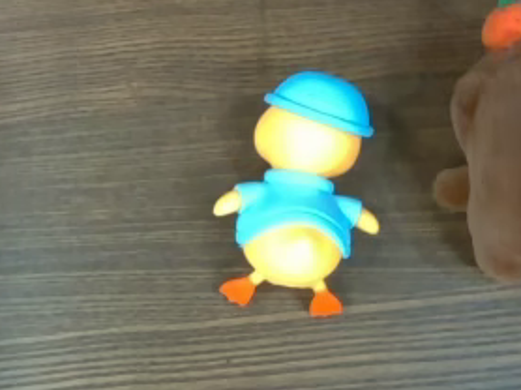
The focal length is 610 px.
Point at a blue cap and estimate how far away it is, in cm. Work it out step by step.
Pixel: (315, 94)
Endpoints: (282, 83), (368, 113)
Span in pixels = √((368 - 282)² + (113 - 83)²) = 91 px
Physical span ≈ 4.3 cm
Distance from the camera = focal length × physical span / span in pixels = 610 × 4.3 / 91 = 28.8 cm
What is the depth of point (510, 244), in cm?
27.3
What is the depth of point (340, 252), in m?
0.284
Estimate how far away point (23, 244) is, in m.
0.326
